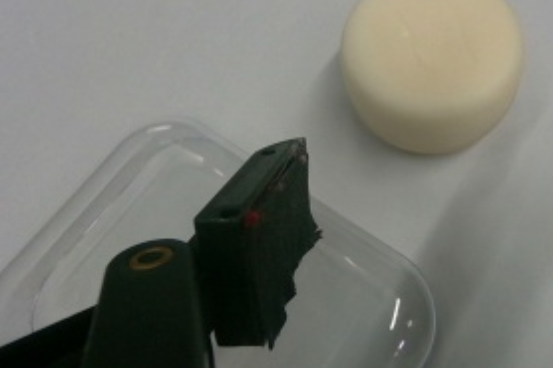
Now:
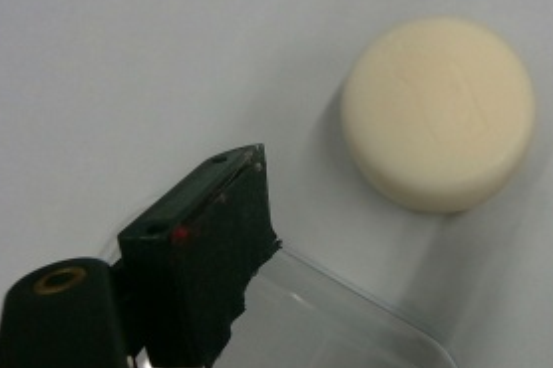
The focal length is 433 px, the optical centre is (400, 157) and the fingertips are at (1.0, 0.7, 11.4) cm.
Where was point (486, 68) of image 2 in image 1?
[480, 10]
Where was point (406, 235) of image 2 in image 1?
[402, 176]
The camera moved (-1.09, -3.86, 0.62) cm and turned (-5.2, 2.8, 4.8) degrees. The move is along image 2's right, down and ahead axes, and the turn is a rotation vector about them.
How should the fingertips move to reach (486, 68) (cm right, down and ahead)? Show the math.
Match in image 1: (480, 10)
Lens distortion: small
Corrected for the turn = (480, 10) rotated by (5.2, -2.8, -4.8) degrees = (446, -40)
Disparity in y = -40 - 68 = -108 px
Pixels from centre = -40 - 157 = -197 px
Depth = (focal length * move down - pixels from centre * move ahead) / disparity = (433 * (-3.86) - (-197) * 0.62) / (-108) = (-1671.38 - (-122.14)) / (-108) = -1549.24 / (-108) = 14.3 cm
Right of the camera = (x - centre x) * depth / focal length = (486 - 400) * 14.3 / 433 = 2.8 cm
Down from the camera = (y - centre y) * depth / focal length = (68 - 157) * 14.3 / 433 = -2.9 cm
From the fingertips = (right, down, depth) - fingertips = (2.8, -2.9, 14.3) - (1.0, 0.7, 11.4) = (1.8, -3.6, 2.9) cm
If I closed now, would that point be between the fingertips? no
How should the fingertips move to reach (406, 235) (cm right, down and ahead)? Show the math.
Match in image 1: (402, 176)
Lens distortion: small
Corrected for the turn = (402, 176) rotated by (5.2, -2.8, -4.8) degrees = (381, 137)
Disparity in y = 137 - 235 = -98 px
Pixels from centre = 137 - 157 = -20 px
Depth = (focal length * move down - pixels from centre * move ahead) / disparity = (433 * (-3.86) - (-20) * 0.62) / (-98) = (-1671.38 - (-12.4)) / (-98) = -1658.98 / (-98) = 16.9 cm
Right of the camera = (x - centre x) * depth / focal length = (406 - 400) * 16.9 / 433 = 0.2 cm
Down from the camera = (y - centre y) * depth / focal length = (235 - 157) * 16.9 / 433 = 3.0 cm
From the fingertips = (right, down, depth) - fingertips = (0.2, 3.0, 16.9) - (1.0, 0.7, 11.4) = (-0.8, 2.3, 5.5) cm
If I closed now, would that point be between the fingertips? no
